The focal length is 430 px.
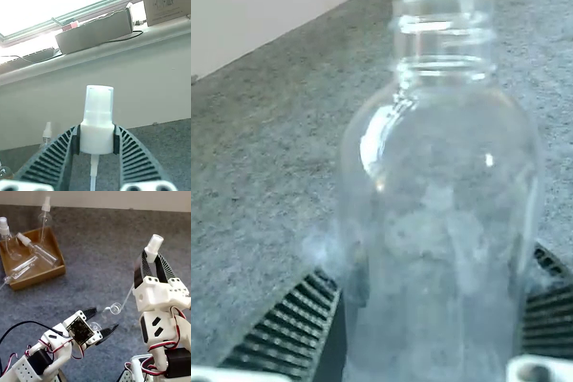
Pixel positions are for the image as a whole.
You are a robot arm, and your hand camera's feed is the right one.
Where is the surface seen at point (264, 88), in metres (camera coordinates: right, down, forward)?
(-0.116, -0.101, 0.426)

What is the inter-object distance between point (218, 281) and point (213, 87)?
9.97 inches

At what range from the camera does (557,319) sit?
3.67 inches

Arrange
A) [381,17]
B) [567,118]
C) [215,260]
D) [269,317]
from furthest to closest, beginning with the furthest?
1. [381,17]
2. [567,118]
3. [215,260]
4. [269,317]

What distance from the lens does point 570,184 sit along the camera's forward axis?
0.271 metres

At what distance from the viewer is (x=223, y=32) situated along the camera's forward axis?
0.464 m

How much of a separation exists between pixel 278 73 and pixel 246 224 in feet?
0.692

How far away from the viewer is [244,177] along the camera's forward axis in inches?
12.96

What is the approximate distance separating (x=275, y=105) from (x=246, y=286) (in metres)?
0.199

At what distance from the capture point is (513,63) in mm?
386

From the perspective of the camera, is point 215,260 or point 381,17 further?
point 381,17

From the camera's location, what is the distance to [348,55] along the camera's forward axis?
0.449m

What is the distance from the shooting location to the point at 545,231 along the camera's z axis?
247 mm

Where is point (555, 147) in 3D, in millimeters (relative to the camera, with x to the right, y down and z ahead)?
(120, -30, 297)

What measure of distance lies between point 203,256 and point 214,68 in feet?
0.891

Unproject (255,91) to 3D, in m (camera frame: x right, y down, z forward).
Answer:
(-0.124, -0.097, 0.423)

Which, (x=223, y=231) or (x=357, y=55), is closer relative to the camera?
(x=223, y=231)

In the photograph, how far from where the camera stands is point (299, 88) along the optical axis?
1.363ft

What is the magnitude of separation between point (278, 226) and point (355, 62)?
0.219 meters

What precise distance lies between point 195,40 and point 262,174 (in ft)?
0.696

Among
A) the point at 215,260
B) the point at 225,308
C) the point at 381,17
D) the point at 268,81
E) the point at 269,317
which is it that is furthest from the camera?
the point at 381,17

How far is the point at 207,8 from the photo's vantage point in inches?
17.44

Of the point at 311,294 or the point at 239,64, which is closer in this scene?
the point at 311,294
